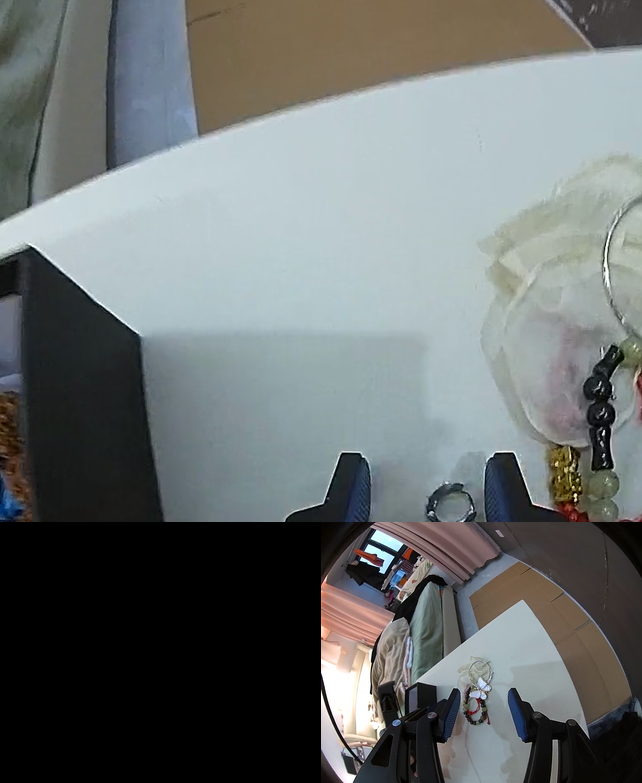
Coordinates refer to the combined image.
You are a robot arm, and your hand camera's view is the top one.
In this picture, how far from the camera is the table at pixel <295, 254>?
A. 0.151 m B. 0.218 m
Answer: A. 0.151 m
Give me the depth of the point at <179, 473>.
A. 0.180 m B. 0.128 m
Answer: B. 0.128 m
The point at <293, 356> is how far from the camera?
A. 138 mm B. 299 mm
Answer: A. 138 mm
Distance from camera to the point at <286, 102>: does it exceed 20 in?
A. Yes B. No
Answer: A. Yes
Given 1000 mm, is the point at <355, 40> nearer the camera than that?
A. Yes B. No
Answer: A. Yes
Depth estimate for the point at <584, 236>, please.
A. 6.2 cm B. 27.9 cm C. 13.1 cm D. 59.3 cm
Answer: C. 13.1 cm
